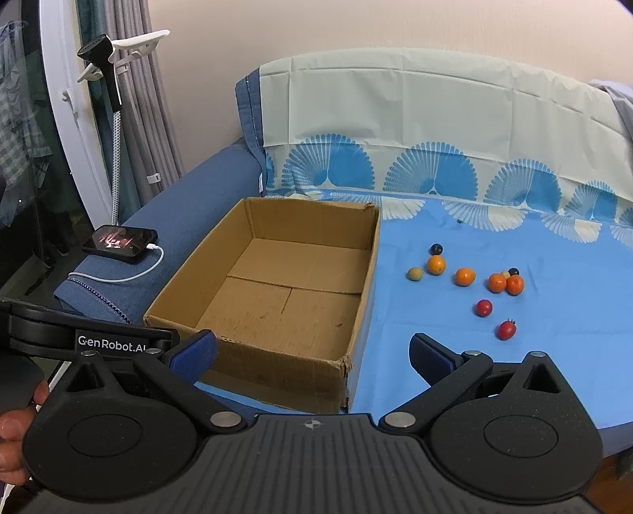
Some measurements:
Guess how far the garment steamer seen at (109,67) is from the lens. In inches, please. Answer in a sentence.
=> From where the picture was taken, the garment steamer seen at (109,67) is about 21.8 inches away.
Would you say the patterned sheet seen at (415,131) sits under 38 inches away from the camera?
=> Yes
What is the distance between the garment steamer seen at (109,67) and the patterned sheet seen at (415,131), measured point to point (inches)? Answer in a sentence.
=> The 3D distance between the garment steamer seen at (109,67) and the patterned sheet seen at (415,131) comes to 35.4 inches.
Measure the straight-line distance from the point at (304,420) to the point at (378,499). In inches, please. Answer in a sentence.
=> The point at (378,499) lies at a distance from the point at (304,420) of about 1.0 inches.
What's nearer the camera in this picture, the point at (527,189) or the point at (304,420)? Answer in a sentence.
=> Of the point at (304,420) and the point at (527,189), the one nearer the lens is the point at (304,420).
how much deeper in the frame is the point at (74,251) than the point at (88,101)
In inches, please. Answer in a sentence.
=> Compared with the point at (88,101), the point at (74,251) is farther from the lens by 31.8 inches.
